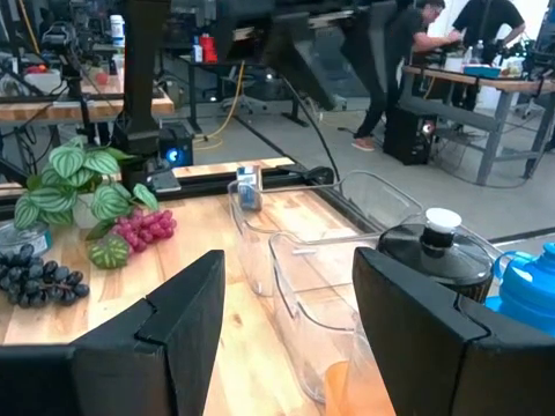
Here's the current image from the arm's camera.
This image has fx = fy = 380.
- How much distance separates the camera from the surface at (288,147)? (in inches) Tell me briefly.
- The surface at (288,147) appears at a camera distance of 155.8in.
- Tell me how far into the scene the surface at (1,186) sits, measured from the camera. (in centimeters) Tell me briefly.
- From where the picture was taken, the surface at (1,186) is about 74.4cm away.
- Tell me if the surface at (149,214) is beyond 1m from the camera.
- no
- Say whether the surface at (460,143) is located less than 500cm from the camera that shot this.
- yes
